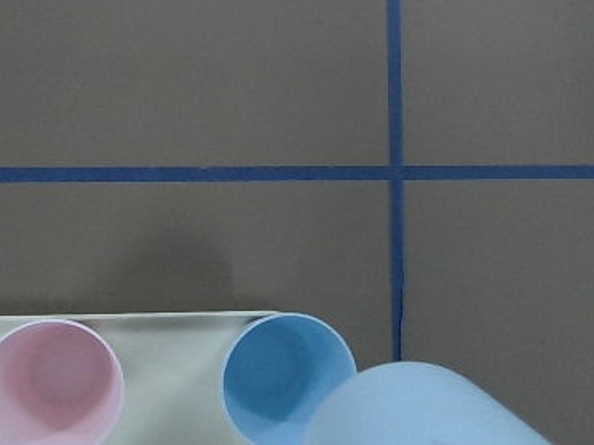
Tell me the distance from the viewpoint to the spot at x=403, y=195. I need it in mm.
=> 514
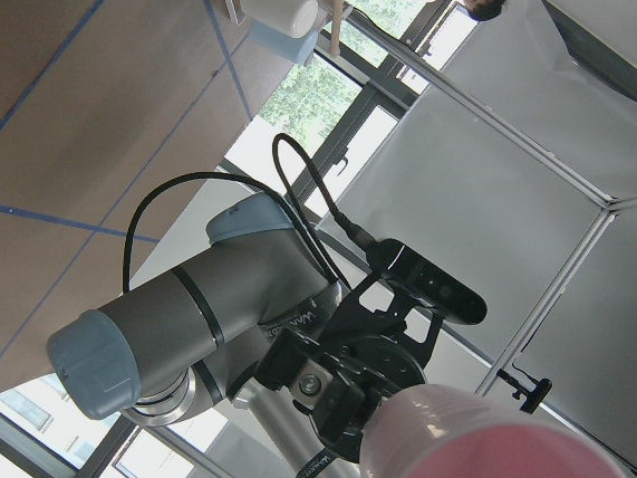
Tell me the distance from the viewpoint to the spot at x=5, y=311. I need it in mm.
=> 840
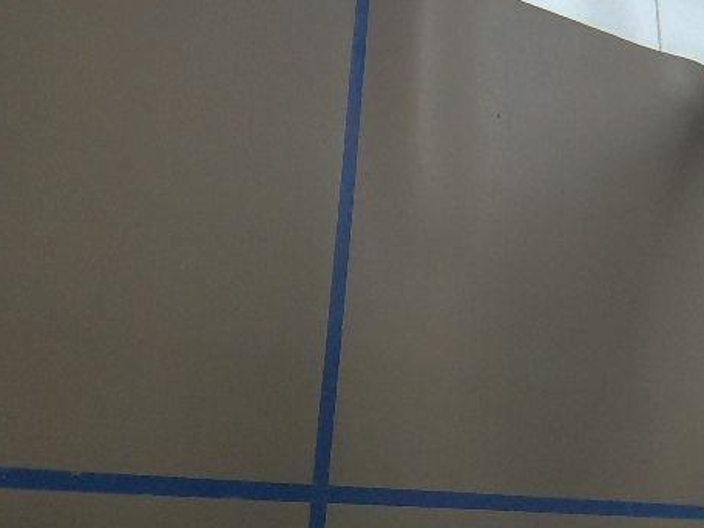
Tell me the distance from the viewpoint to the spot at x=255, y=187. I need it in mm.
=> 460
